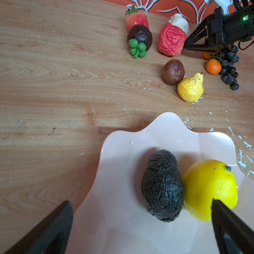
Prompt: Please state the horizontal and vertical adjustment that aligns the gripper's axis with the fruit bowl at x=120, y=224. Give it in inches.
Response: Needs 1.0 in to the left and 4.0 in down to point at the fruit bowl at x=120, y=224.

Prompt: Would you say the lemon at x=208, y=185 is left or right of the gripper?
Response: The answer is right.

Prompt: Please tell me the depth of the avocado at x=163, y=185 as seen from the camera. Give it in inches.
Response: 7.0 in.

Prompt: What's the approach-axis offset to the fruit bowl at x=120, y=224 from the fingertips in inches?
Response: 2.0 in or so.

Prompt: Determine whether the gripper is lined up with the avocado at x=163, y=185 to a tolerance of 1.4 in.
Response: Nope.

